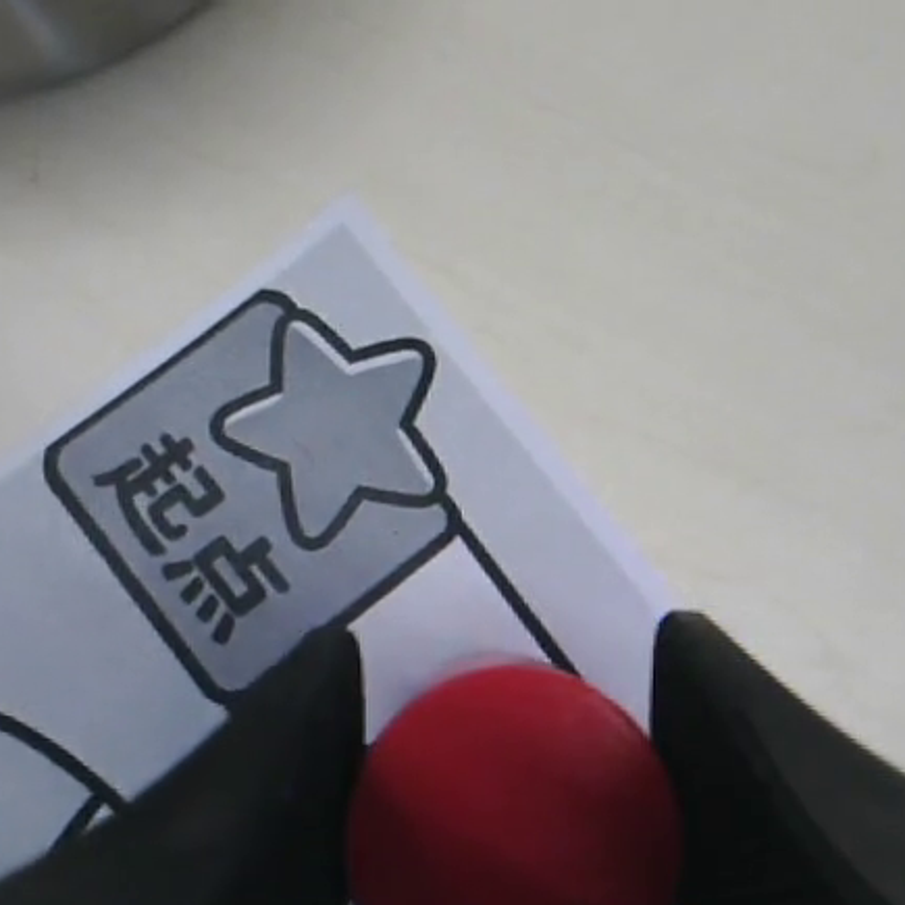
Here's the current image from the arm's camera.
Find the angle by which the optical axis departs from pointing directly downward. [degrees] 10
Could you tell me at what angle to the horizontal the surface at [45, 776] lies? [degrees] 1
